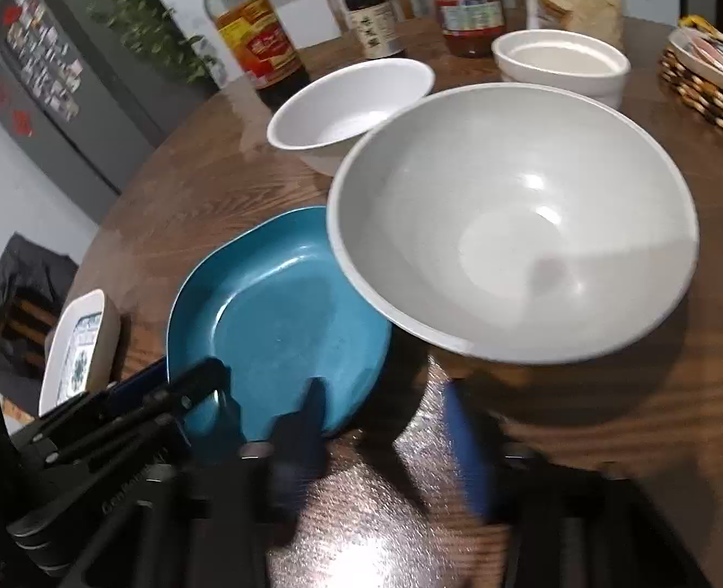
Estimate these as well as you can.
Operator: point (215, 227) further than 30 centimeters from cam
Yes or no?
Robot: no
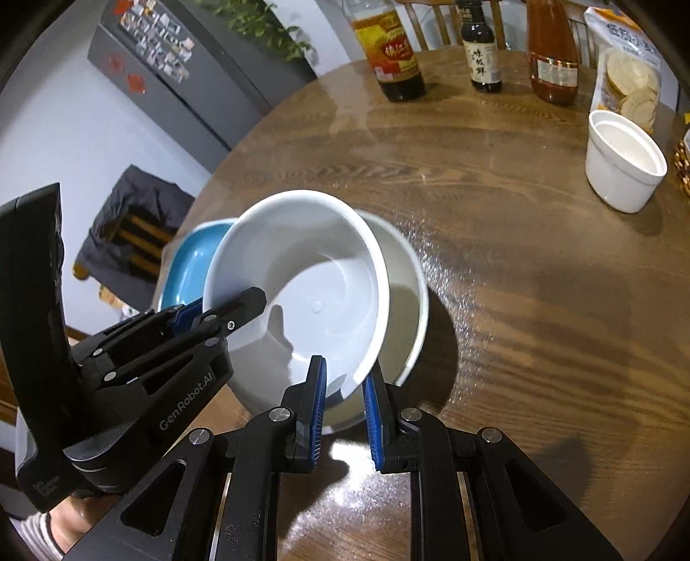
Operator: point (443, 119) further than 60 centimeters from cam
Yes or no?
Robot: no
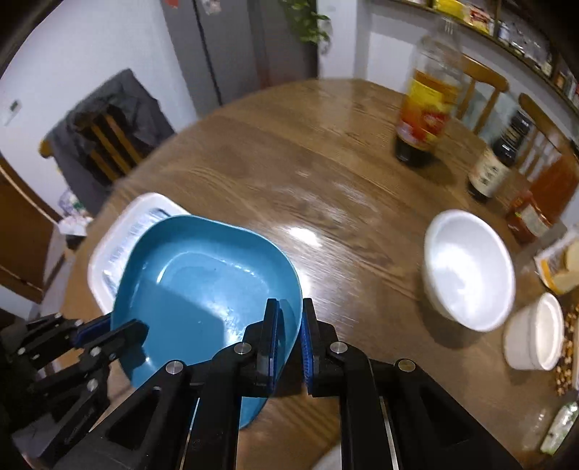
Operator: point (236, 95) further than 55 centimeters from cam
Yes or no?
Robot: yes
